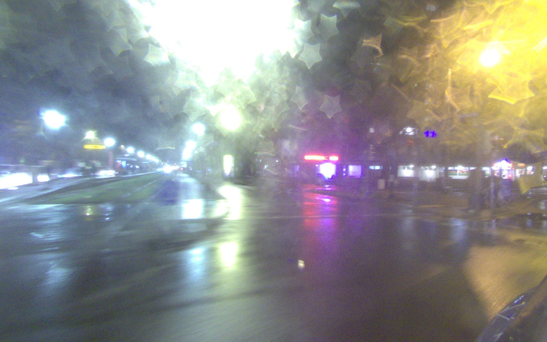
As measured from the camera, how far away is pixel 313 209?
11.9 metres

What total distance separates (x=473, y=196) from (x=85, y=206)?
1542 cm

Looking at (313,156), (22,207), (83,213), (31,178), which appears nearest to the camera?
(83,213)

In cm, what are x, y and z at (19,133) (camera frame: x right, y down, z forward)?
(-3203, -450, 3696)

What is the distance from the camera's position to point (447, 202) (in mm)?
15320

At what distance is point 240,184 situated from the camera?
3486cm

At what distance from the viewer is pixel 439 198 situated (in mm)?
17125

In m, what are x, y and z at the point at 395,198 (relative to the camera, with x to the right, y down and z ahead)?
(6.98, 1.50, 17.12)

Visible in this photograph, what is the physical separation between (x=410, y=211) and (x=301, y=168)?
3839cm

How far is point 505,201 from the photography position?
1442cm

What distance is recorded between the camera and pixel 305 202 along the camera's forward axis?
1425cm

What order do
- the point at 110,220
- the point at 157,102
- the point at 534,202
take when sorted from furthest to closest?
1. the point at 534,202
2. the point at 110,220
3. the point at 157,102

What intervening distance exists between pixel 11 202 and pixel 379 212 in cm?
1475

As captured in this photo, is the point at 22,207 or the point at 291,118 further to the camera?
the point at 291,118

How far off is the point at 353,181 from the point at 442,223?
33.4 metres

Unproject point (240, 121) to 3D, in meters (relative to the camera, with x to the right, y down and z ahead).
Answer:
(-6.42, -9.37, 57.71)

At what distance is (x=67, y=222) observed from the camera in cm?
789

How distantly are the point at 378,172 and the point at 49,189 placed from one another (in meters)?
45.3

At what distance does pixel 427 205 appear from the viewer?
569 inches

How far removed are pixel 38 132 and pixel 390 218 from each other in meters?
43.7

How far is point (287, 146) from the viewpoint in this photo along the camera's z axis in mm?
57604

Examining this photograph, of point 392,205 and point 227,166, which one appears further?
point 227,166

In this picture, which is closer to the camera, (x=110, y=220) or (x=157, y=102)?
(x=157, y=102)
